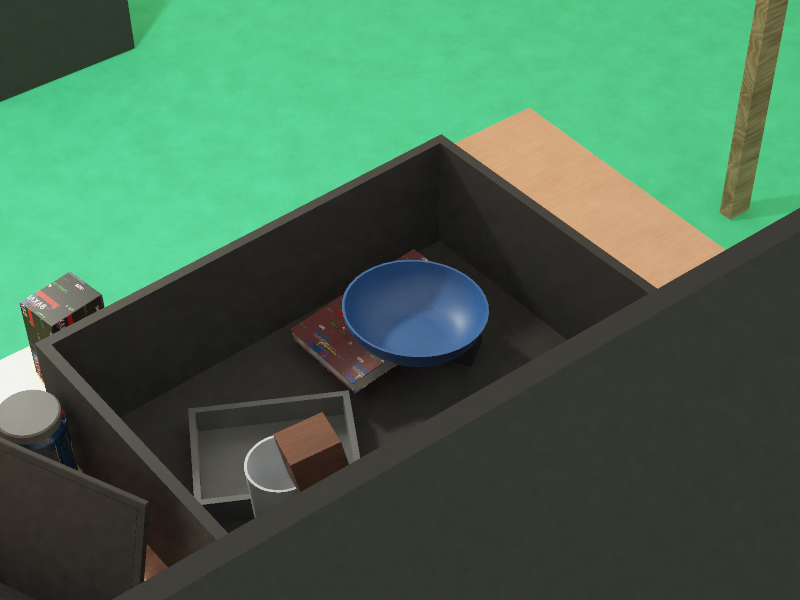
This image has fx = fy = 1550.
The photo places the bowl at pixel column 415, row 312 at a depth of 192 cm.
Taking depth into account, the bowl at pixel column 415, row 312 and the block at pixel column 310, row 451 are 36 cm apart.
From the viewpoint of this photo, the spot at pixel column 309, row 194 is 328 cm away.
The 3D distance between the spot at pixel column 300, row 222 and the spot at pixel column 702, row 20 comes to 212 cm.
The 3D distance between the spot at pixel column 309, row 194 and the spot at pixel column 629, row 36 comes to 94 cm.
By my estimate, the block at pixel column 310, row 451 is 160 cm from the camera.
